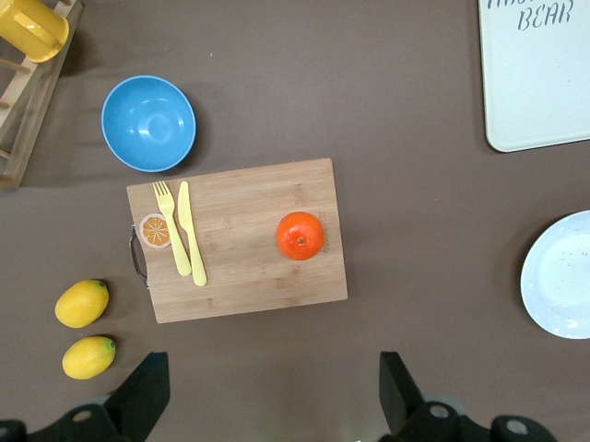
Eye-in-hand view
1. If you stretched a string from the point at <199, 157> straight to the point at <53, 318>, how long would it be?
38.1 cm
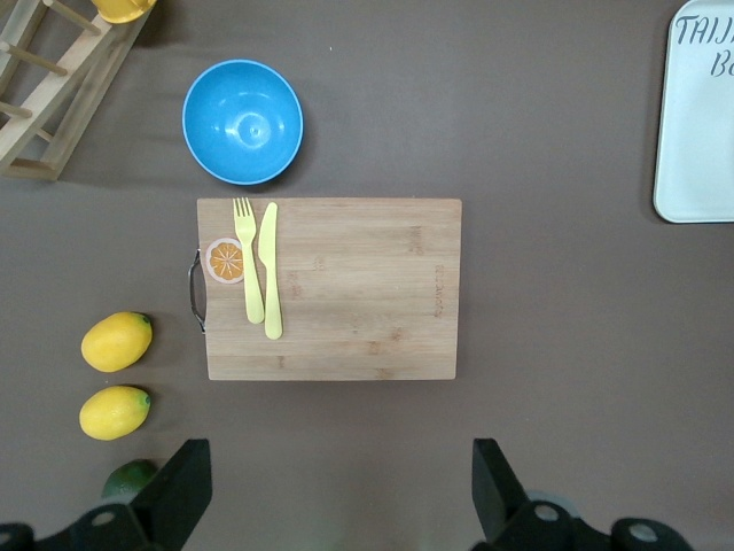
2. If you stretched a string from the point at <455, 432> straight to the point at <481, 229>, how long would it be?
28.1 cm
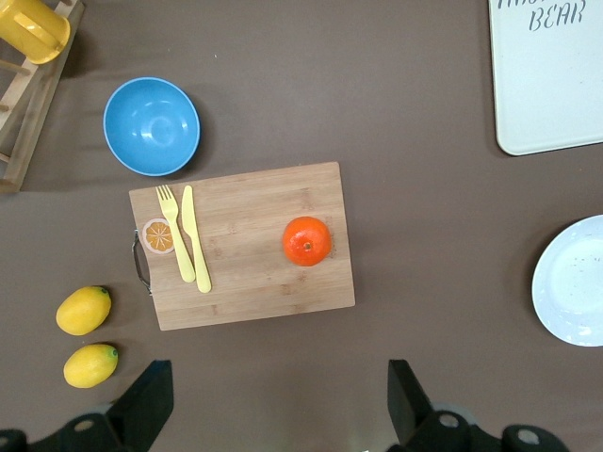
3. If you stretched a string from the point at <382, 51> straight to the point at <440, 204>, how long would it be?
25.2 cm
